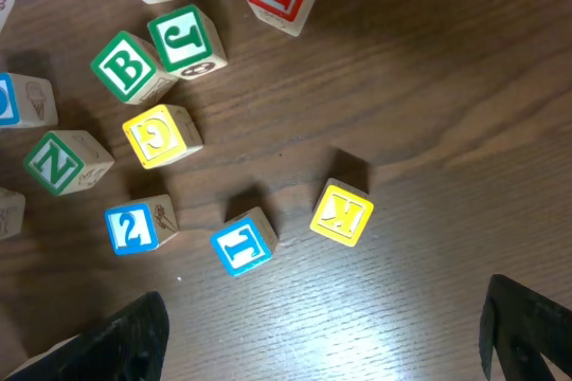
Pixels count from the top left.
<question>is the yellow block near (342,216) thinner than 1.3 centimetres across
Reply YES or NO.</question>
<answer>NO</answer>
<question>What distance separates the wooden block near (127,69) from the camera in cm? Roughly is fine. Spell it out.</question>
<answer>Twenty centimetres</answer>
